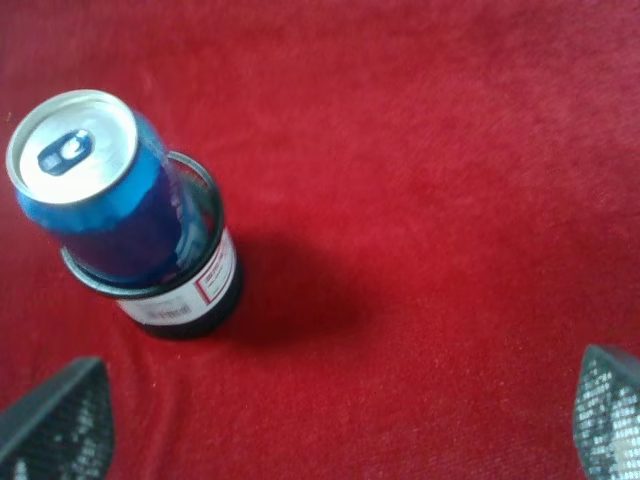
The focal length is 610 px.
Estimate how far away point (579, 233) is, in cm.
42.4
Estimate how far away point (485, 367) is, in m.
0.39
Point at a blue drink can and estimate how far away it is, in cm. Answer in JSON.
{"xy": [92, 174], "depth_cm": 25.2}
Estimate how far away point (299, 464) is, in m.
0.37
